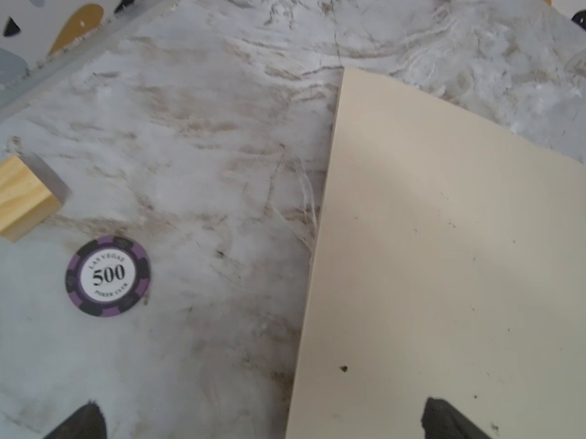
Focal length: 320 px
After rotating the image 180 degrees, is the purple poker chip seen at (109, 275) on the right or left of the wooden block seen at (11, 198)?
Left
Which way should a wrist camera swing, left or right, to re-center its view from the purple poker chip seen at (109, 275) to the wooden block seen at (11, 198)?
Left
